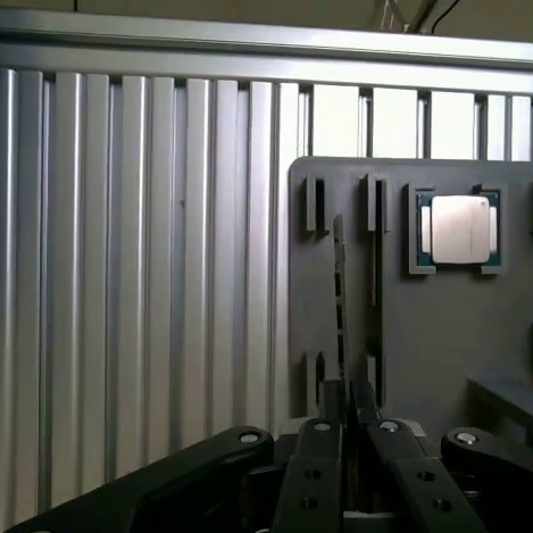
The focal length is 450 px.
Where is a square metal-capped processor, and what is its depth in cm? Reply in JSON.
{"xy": [461, 216], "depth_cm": 27.7}
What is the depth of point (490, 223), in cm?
28.1
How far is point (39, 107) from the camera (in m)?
0.280
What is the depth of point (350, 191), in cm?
28.5
